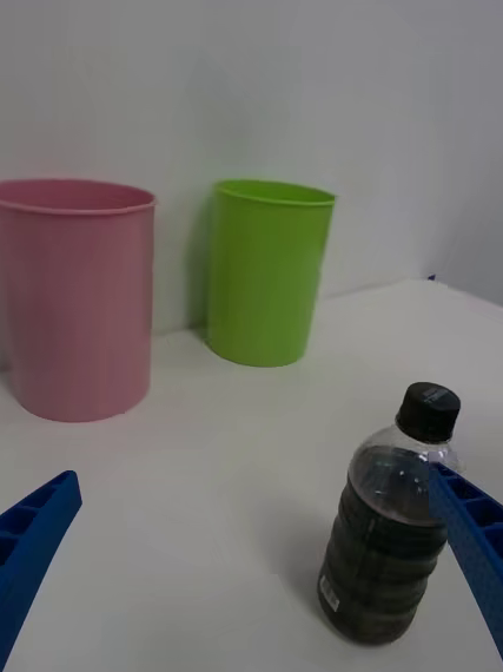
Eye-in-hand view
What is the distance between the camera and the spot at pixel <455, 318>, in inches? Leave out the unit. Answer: 34.5
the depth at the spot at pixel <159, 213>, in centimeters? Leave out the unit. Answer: 61.1
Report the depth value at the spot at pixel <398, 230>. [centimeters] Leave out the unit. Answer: 94.0
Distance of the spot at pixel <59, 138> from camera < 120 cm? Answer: Yes
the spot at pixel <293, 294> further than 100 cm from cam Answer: No
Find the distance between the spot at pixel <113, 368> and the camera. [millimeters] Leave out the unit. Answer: 489
